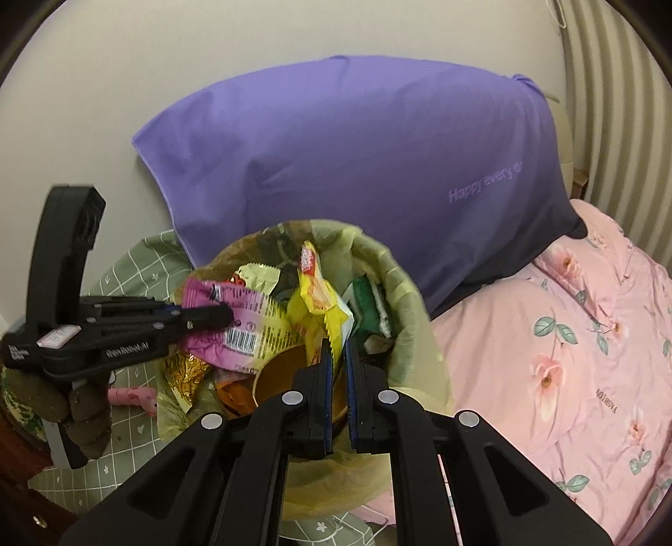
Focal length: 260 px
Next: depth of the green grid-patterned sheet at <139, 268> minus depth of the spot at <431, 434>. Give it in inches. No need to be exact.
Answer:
12 in.
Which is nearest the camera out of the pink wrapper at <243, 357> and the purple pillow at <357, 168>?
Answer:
The pink wrapper.
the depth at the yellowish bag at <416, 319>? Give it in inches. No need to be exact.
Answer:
6 in.
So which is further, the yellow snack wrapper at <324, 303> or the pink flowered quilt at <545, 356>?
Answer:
The pink flowered quilt.
